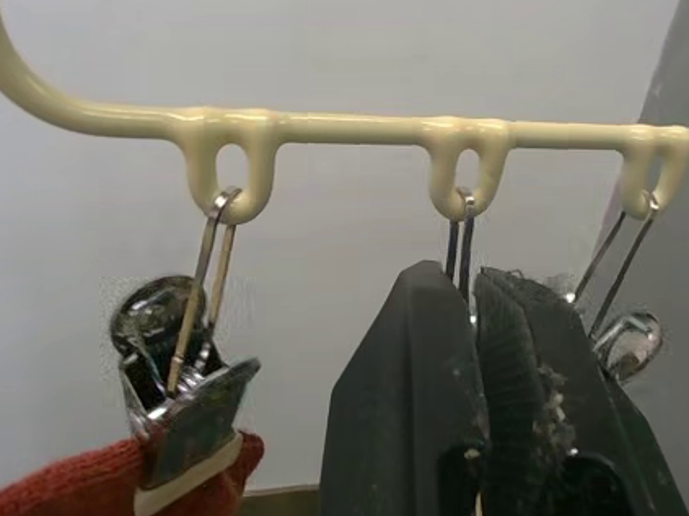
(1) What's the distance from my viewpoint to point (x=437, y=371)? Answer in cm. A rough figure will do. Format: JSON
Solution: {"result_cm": 7}
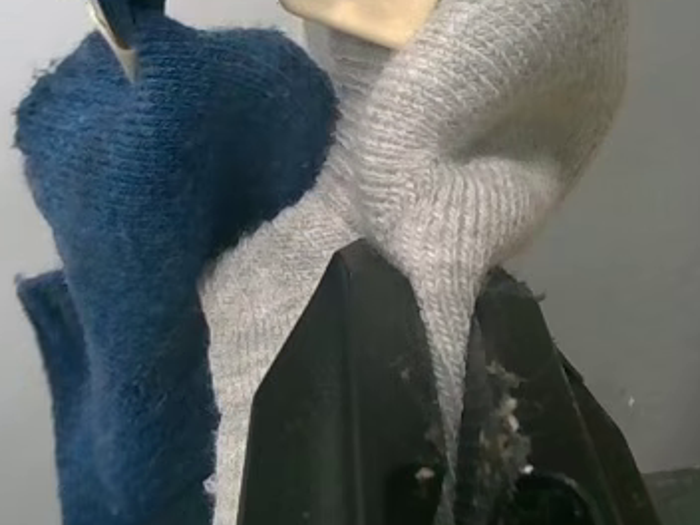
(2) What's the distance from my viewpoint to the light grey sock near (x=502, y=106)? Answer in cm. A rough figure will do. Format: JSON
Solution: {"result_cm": 9}
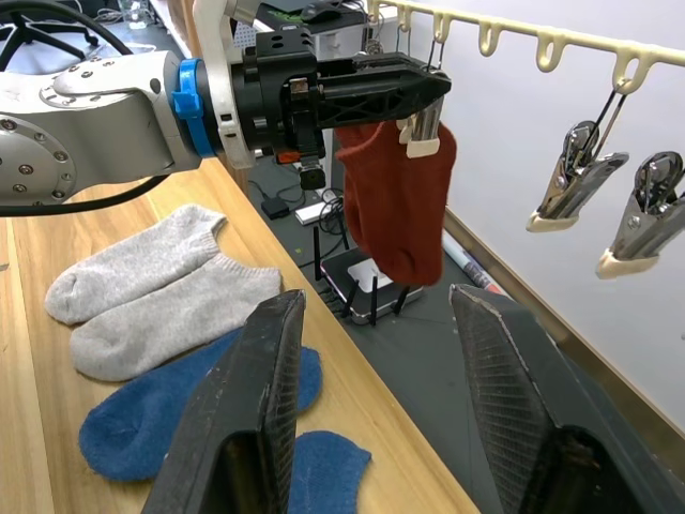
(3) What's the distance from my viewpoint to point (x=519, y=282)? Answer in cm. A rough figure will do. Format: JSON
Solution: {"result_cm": 120}
